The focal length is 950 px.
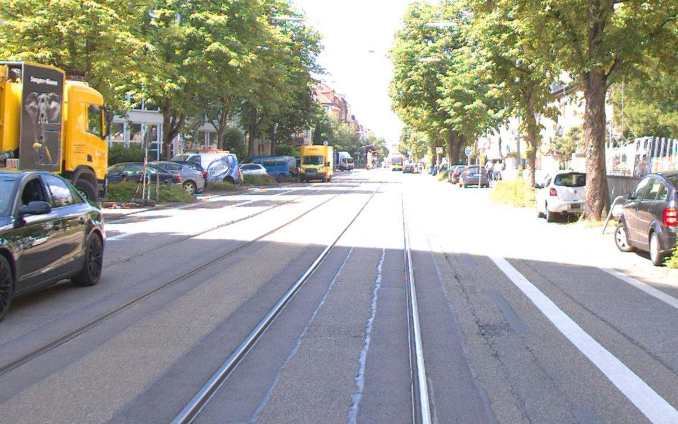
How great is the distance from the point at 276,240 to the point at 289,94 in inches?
2079

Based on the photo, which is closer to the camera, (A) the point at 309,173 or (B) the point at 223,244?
(B) the point at 223,244

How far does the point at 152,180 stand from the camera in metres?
34.3

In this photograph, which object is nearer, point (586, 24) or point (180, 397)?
point (180, 397)

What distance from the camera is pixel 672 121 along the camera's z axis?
54.6m

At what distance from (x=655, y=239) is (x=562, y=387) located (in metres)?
9.82

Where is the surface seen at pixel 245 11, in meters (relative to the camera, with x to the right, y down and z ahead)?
(-4.47, -9.19, 45.71)

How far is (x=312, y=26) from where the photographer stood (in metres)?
71.7

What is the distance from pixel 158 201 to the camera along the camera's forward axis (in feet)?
118

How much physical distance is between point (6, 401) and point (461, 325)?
4.53 metres

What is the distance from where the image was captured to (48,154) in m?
25.2

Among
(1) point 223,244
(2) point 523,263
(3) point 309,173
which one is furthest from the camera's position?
(3) point 309,173

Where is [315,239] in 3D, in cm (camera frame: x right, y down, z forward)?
(-47, 54, 1971)

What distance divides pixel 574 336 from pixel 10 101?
1863cm

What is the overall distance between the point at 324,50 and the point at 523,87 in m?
40.4

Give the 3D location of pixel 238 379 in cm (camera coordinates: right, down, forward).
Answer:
(-73, 116, 707)

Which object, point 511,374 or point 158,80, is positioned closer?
point 511,374

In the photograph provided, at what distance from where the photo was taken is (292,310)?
10.3 metres

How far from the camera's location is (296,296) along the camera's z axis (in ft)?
38.2

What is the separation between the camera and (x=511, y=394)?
642 centimetres

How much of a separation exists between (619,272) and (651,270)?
2.56ft

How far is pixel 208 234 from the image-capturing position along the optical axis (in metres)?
21.1

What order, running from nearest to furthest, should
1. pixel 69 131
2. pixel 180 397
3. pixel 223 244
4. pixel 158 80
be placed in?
pixel 180 397, pixel 223 244, pixel 69 131, pixel 158 80
